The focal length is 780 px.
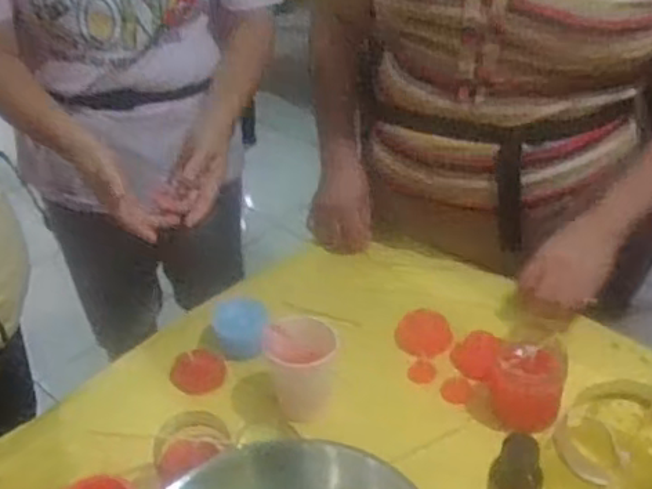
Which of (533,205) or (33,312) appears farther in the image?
(33,312)

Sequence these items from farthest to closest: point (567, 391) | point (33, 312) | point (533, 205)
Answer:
1. point (33, 312)
2. point (533, 205)
3. point (567, 391)

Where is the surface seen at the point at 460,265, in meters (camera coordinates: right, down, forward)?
(0.161, 0.026, 0.935)

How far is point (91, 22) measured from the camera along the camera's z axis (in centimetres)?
92.5

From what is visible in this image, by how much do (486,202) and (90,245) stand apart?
68.2cm

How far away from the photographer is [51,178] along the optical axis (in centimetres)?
106.7

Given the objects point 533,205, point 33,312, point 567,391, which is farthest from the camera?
point 33,312

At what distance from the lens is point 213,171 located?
2.910ft

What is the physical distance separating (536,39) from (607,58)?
78 mm

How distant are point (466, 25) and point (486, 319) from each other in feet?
1.059

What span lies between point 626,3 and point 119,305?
92.3 centimetres

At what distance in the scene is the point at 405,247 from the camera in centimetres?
97.3

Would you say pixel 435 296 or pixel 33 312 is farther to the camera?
pixel 33 312

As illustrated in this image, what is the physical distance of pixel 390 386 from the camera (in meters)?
0.821

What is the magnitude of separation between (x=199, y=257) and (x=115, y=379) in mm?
483

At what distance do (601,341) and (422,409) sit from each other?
210 mm

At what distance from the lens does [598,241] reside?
82.9cm

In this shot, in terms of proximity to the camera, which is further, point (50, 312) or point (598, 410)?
point (50, 312)

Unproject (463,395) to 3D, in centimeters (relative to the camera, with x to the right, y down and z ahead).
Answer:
(14.2, 15.6, 80.7)

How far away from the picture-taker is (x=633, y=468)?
2.354ft

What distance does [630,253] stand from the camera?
1.656 metres

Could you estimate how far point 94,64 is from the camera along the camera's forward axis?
0.958m

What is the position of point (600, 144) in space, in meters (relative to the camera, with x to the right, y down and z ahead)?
(0.304, -0.111, 0.871)
